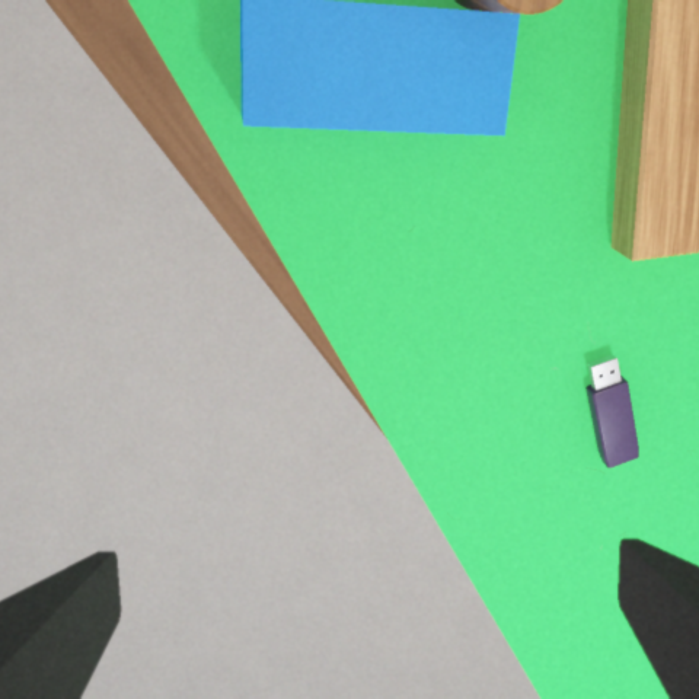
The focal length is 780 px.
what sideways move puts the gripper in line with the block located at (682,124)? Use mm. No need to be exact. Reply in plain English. To line the gripper up with the block located at (682,124), it needs to move 113 millimetres to the right.
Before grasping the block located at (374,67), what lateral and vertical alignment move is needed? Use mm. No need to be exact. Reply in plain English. The alignment correction needed for the block located at (374,67) in the gripper's frame is 3 millimetres to the right and 118 millimetres up.
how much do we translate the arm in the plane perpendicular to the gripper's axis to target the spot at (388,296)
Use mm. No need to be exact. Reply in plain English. The gripper is lined up with the spot at (388,296) once it moves 8 millimetres to the right and 40 millimetres up.
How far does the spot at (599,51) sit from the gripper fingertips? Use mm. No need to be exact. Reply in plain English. Right now, the spot at (599,51) is 216 millimetres from the gripper tips.
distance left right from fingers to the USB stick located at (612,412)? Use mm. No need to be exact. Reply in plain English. Laterally, the USB stick located at (612,412) lies away from the gripper tips by 108 millimetres to the right.
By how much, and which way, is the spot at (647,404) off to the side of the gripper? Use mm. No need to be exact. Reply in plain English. Compared with the fingertips, the spot at (647,404) sits off to the side by 127 millimetres to the right.
